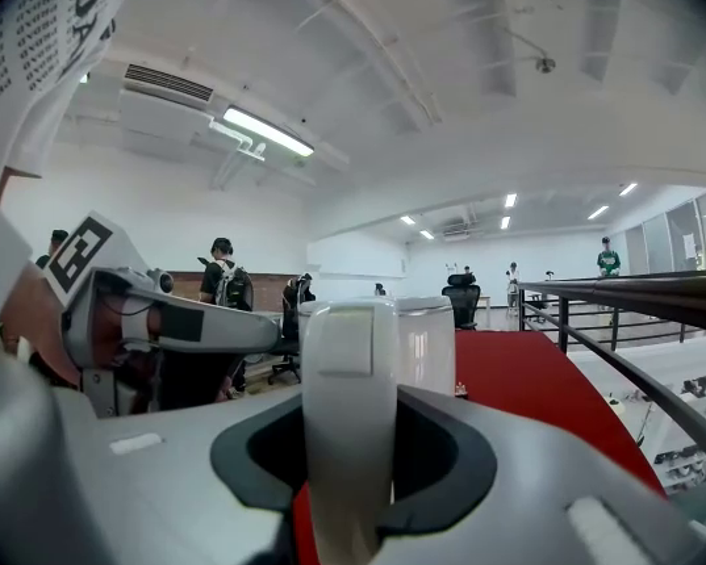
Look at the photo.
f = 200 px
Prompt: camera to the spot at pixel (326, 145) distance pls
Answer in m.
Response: 2.550 metres

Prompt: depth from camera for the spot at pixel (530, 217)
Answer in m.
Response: 4.037 metres

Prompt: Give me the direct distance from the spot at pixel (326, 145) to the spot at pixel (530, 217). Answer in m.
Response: 5.264 metres

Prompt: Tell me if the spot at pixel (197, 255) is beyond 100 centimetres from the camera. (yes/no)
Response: yes

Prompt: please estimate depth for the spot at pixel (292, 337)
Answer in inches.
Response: 87.9 inches

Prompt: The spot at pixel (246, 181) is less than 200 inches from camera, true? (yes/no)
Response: yes

